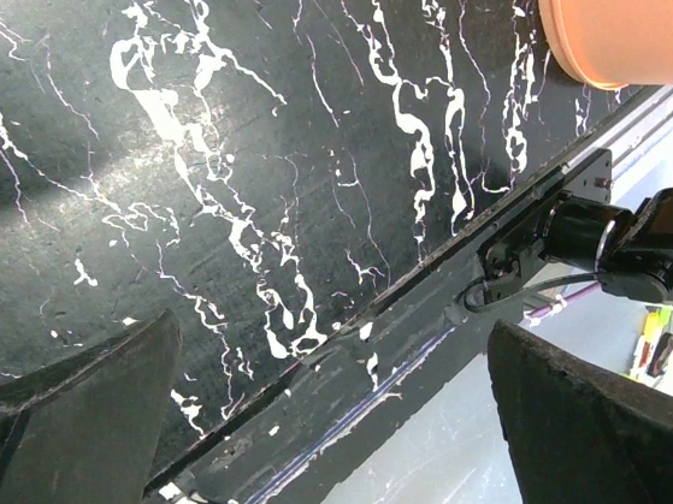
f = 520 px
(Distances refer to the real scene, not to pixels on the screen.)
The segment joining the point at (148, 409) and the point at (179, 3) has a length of 7.4 inches.
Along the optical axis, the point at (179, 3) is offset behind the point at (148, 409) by 4.3 inches.
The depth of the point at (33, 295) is 9.2 inches.
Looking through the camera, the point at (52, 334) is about 9.6 inches away.
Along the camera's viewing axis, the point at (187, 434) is 12.1 inches out.
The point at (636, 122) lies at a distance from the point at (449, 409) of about 14.1 inches.
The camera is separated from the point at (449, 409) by 19.1 inches.
